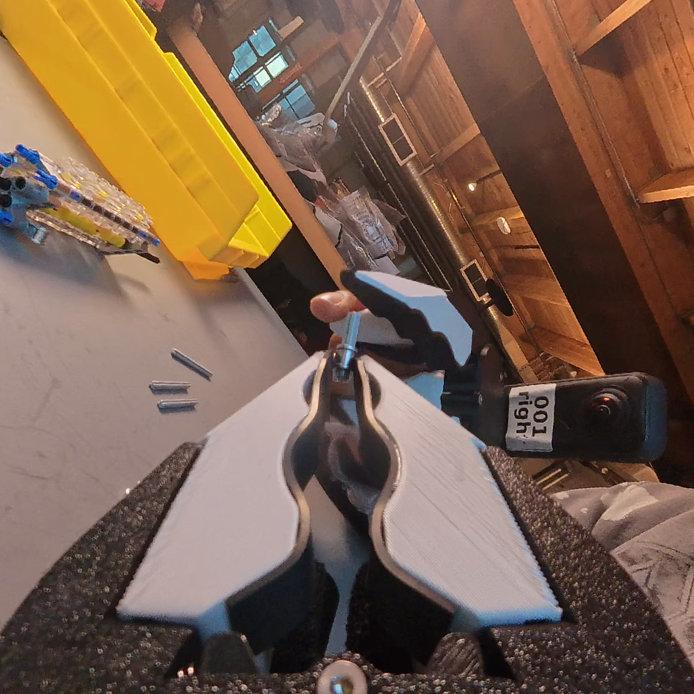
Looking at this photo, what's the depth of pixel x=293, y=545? 69 millimetres.
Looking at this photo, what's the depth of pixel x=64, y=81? 423 millimetres.
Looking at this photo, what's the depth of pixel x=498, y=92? 3830 millimetres.
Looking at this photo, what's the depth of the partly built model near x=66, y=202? 246 millimetres.
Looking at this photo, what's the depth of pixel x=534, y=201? 3955 millimetres.
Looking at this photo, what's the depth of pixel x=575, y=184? 3895 millimetres.
